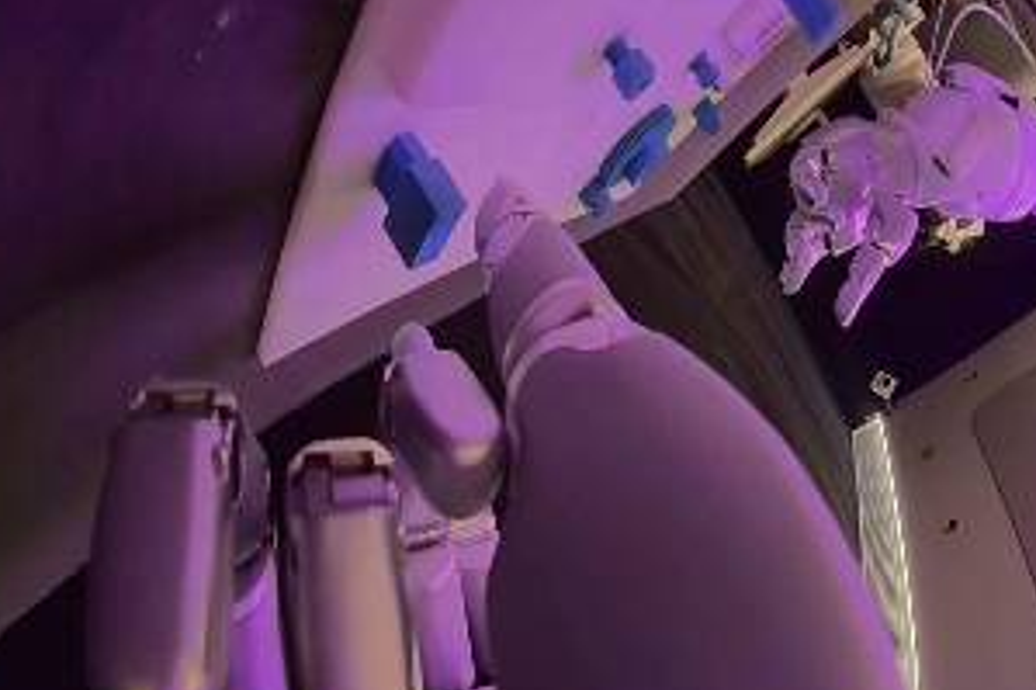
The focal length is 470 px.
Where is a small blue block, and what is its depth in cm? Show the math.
Pixel: (420, 199)
Edges: (385, 228), (446, 167)
Size in pixels = sqrt((446 - 385)^2 + (228 - 167)^2) = 86 px
Physical size ≈ 2.3 cm
Distance from the camera = focal length * physical size / size in pixels = 470 * 2.3 / 86 = 12.6 cm
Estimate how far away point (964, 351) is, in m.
2.381
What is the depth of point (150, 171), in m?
0.069
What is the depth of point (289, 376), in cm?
20.7
